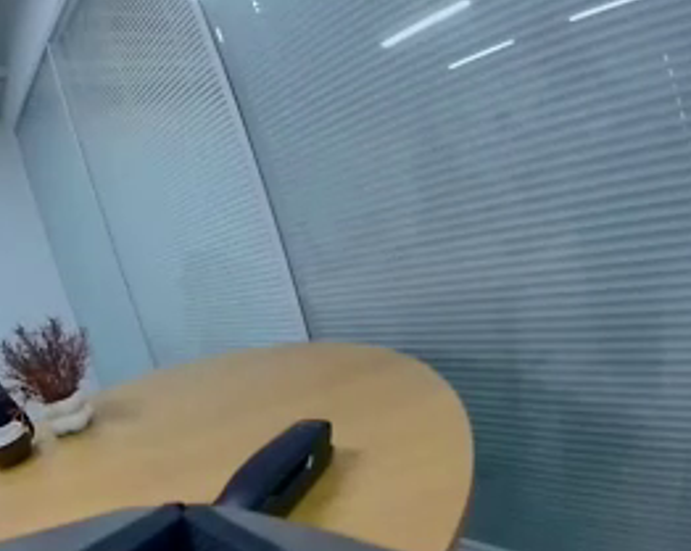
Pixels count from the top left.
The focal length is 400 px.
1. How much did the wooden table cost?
Can't tell from the photo.
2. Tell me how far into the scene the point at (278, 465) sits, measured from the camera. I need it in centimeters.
approximately 38.3 cm
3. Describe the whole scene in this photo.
A light wood table with a rounded end stands beside tall glass panels with horizontal blinds, which reflect bright strip lights. On the left of the table is a reddish-brown plant in a white pot next to a dark object, and a black object lies nearer the camera. Dark grey and black parts, probably the gripper, show along the bottom edge.
